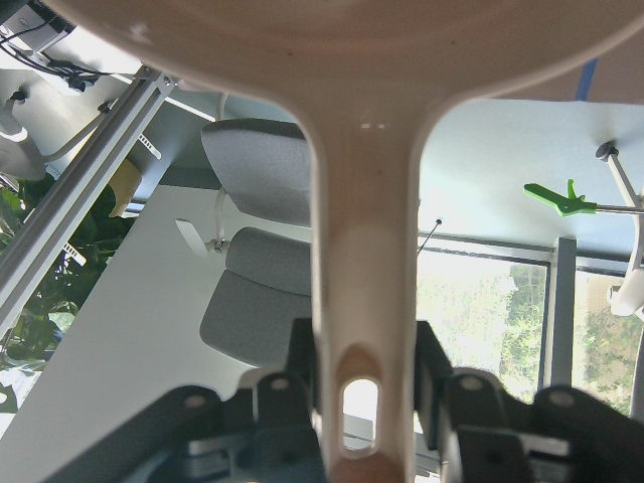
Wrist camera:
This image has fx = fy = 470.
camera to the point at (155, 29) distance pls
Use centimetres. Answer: The point at (155, 29) sits about 12.0 cm away.
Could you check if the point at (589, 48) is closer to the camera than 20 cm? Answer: yes
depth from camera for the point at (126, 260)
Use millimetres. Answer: It's 2023 mm away.
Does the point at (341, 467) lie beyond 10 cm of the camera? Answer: yes
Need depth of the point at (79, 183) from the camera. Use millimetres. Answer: About 581 mm.
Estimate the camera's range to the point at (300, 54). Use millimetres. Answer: Somewhere near 133 mm.
